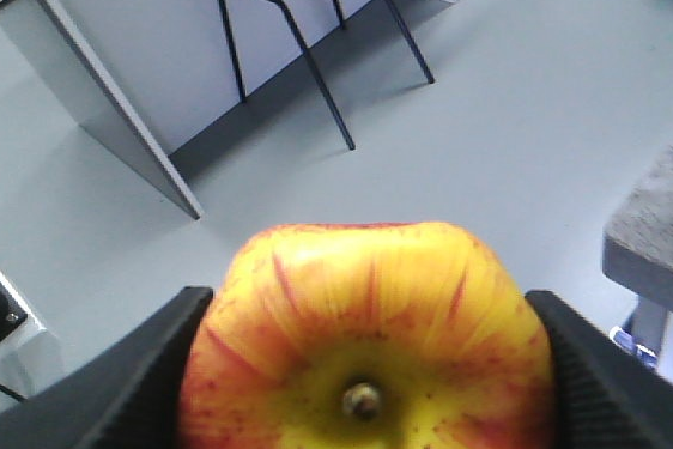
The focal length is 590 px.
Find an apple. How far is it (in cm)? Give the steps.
Location: (368, 357)
Opposite edges: (189, 356), (550, 356)
Span in pixels = 550 − 189 = 361 px
Actual span ≈ 5.9 cm
Distance from the camera = focal length × actual span / span in pixels = 590 × 5.9 / 361 = 9.6 cm
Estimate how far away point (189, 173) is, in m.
1.850
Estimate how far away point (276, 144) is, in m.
1.849
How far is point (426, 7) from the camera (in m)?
2.165
